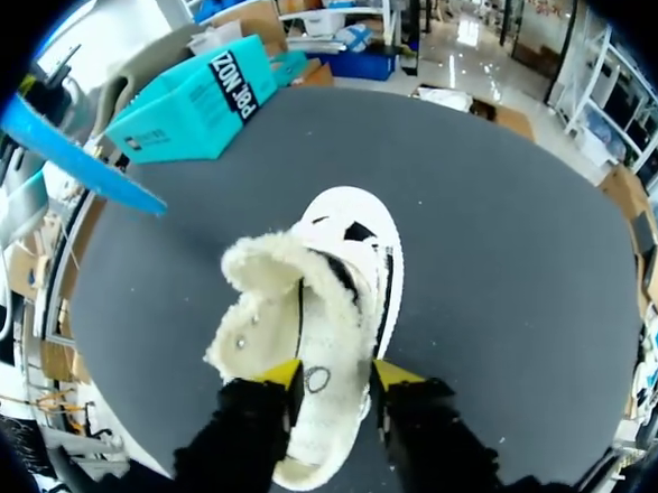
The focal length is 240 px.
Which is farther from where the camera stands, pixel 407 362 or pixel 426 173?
pixel 426 173

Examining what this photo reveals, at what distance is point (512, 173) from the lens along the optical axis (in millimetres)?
244

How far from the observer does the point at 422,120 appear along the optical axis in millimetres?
304

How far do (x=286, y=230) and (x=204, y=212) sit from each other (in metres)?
0.134

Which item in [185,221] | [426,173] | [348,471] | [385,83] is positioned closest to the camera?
[348,471]

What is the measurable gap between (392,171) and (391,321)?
172 mm

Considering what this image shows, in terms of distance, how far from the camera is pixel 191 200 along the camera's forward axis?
1.011ft

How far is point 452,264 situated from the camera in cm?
20.7

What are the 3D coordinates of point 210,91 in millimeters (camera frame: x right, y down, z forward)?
(-175, -236, 261)

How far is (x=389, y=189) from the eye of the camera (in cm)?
25.4

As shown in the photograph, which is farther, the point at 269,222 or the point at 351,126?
the point at 351,126

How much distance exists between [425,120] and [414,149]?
0.081 m

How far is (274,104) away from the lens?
383 mm

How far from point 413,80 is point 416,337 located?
2275 mm

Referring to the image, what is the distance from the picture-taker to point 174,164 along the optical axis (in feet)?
1.211

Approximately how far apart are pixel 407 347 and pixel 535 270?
0.574 feet

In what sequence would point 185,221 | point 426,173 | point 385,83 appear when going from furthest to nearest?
point 385,83 → point 185,221 → point 426,173

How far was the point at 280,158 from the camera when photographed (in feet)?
1.000

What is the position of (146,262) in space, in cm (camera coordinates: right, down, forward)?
(-27.9, 1.7, 27.9)

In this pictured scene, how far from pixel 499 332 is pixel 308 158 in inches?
11.79

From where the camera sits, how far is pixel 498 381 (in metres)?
0.151

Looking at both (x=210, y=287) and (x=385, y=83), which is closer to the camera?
(x=210, y=287)

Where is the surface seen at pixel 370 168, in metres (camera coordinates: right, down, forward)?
(0.050, -0.095, 0.272)
